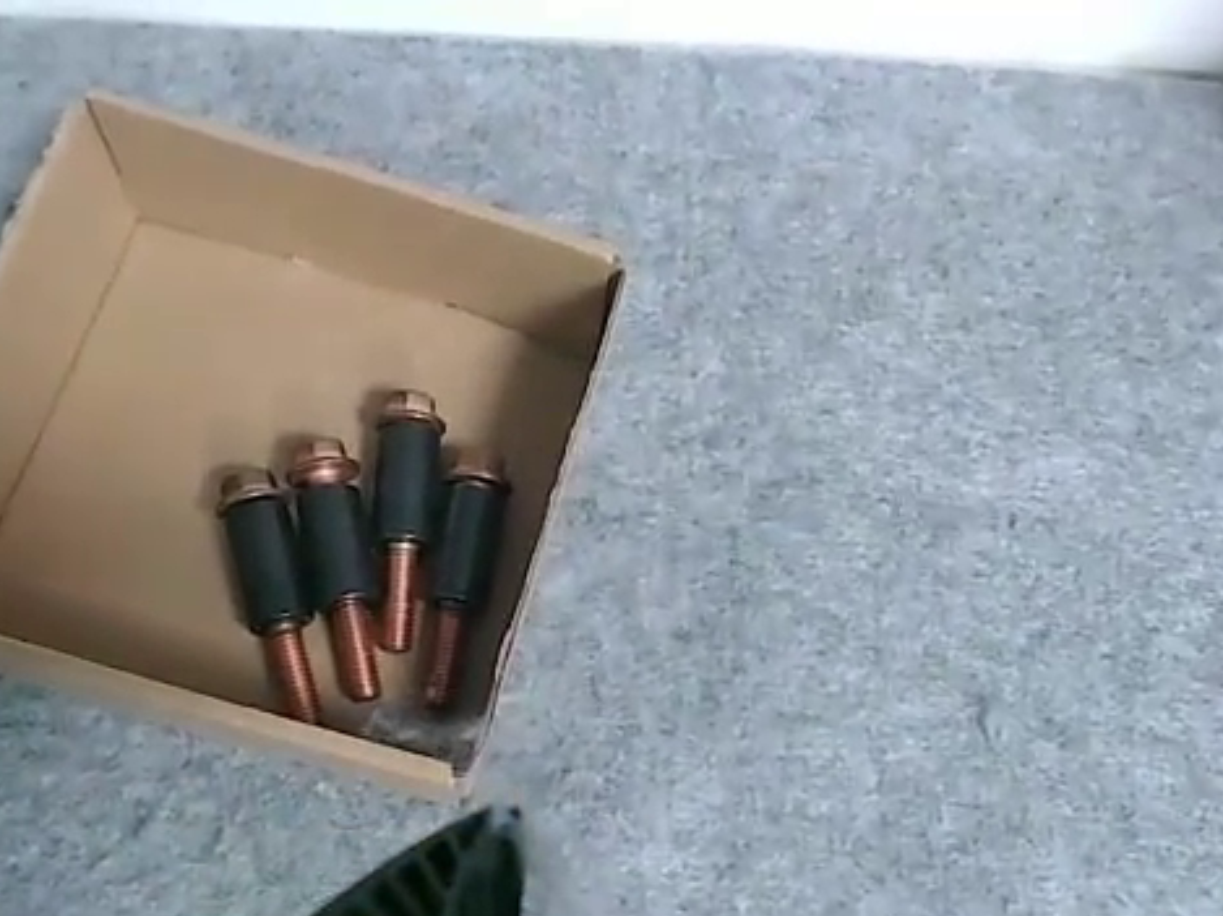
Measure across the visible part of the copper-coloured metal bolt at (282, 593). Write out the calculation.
Physical size: about 1.7 cm
Edges: (244, 604), (305, 588)
Size in pixels = sqrt((305 - 244)^2 + (604 - 588)^2) = 63 px
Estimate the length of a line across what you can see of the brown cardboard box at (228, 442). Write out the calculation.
Physical size: about 15.4 cm
Edges: (147, 712), (315, 157)
Size in pixels = sqrt((315 - 147)^2 + (712 - 157)^2) = 580 px
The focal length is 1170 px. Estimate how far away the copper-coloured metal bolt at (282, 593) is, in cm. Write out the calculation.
Depth = focal length * physical size / size in pixels = 1170 * 1.7 / 63 = 31.6 cm
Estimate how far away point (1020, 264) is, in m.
0.386
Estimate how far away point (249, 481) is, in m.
0.324
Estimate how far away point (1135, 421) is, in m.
0.373
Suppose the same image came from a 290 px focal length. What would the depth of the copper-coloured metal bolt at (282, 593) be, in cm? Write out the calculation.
Depth = focal length * physical size / size in pixels = 290 * 1.7 / 63 = 7.8 cm
